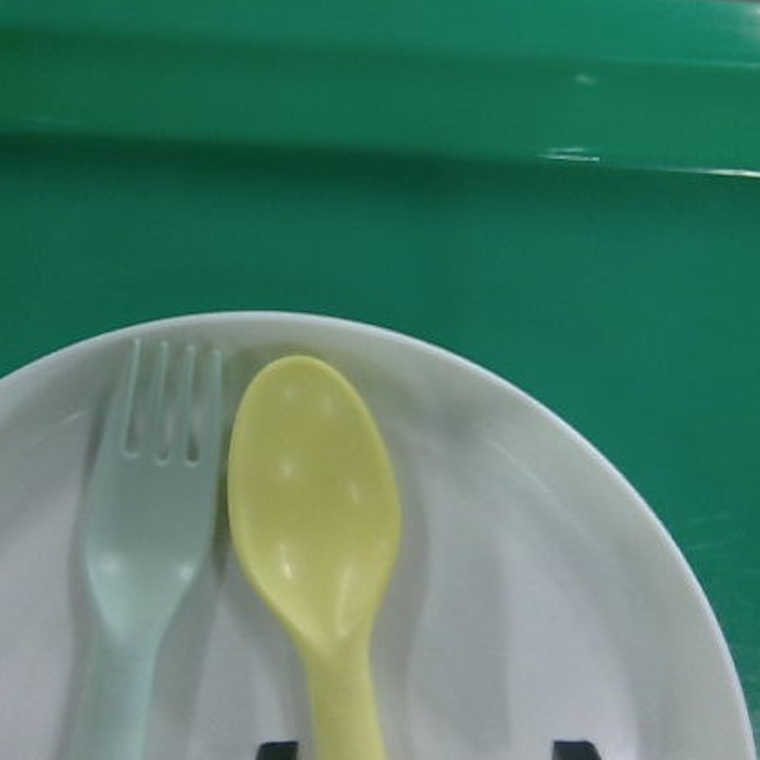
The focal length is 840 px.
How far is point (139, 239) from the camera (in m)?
0.18
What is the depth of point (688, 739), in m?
0.16
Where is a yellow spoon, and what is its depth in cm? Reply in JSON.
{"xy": [316, 513], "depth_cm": 16.5}
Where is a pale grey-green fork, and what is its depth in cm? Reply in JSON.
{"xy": [152, 529], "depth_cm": 16.6}
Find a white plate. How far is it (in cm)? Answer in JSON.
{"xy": [547, 621], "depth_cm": 17.3}
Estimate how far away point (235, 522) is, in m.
0.17
